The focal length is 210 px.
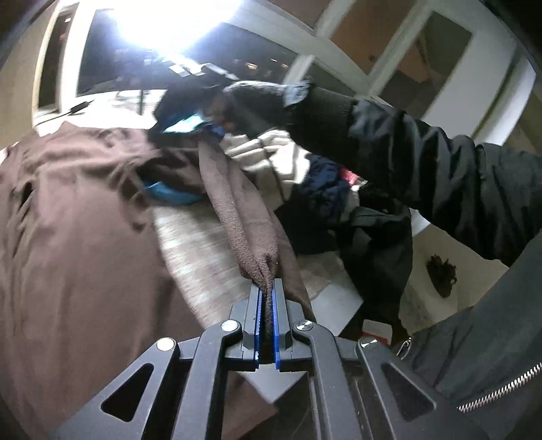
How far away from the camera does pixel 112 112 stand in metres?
0.342

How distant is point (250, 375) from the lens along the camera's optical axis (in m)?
0.174

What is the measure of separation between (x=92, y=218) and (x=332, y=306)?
0.347 metres

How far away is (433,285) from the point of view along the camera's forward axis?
0.804m

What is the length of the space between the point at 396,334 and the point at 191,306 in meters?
0.929

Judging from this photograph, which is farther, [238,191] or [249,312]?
[238,191]

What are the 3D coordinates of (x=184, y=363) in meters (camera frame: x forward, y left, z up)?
(0.061, 0.031, -0.050)

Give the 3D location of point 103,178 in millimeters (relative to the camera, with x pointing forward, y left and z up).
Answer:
(235, 247, 74)

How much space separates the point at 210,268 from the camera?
0.771 ft

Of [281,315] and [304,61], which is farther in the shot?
[304,61]

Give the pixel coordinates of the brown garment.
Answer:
(78, 237)

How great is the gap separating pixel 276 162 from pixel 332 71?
0.901 m

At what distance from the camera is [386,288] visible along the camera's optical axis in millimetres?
328

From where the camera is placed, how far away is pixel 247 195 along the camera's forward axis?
0.168 meters

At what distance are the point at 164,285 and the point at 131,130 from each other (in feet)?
1.056

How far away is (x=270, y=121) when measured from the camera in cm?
20.4

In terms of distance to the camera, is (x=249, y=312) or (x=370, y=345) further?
(x=249, y=312)

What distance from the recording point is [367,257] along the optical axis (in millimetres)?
342
